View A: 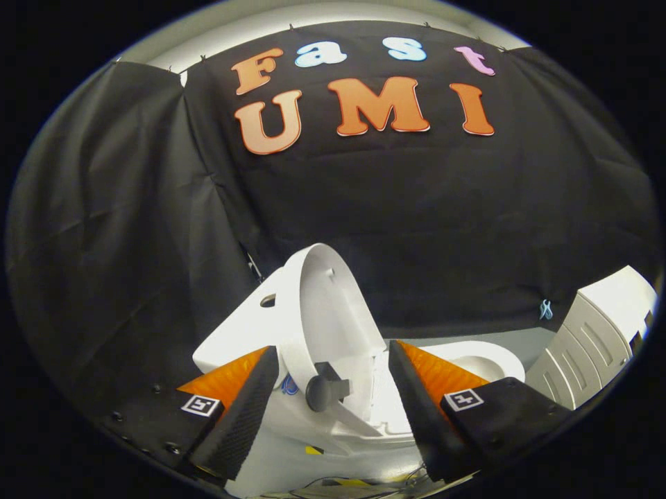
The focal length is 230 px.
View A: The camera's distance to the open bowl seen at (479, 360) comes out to forty-four centimetres.
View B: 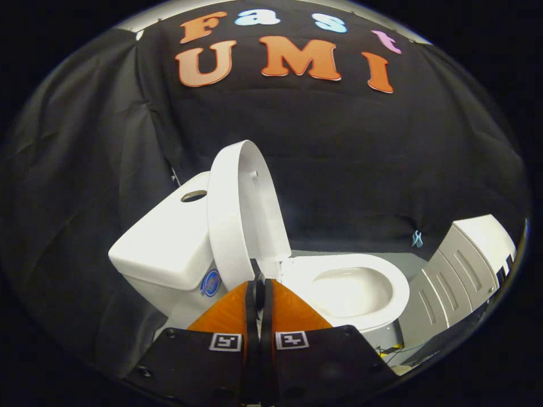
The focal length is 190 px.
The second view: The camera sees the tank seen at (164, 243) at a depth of eighteen centimetres.
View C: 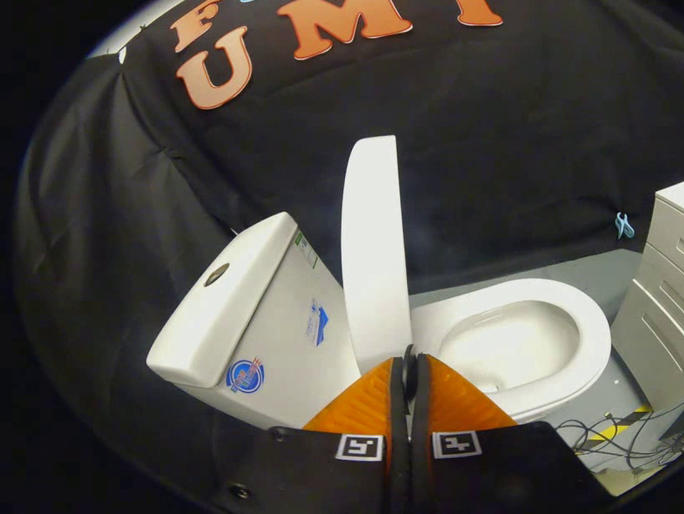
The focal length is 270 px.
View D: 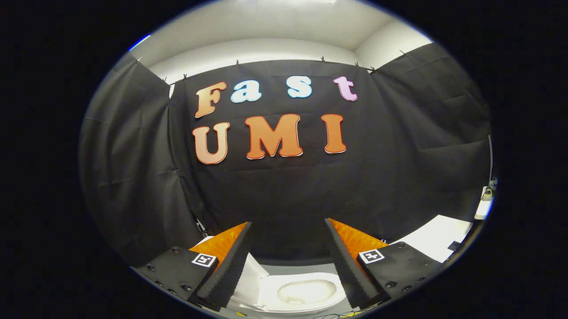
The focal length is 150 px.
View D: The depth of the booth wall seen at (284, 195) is ninety-seven centimetres.
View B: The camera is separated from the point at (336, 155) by eighty-six centimetres.
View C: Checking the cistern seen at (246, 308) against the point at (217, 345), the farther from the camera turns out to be the cistern seen at (246, 308).
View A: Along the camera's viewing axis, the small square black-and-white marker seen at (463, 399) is six centimetres out.
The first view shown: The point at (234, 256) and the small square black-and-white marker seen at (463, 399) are one hundred eight centimetres apart.
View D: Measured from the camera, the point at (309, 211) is ninety-eight centimetres away.
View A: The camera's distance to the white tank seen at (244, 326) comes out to thirty centimetres.
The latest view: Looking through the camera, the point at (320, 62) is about one hundred seven centimetres away.
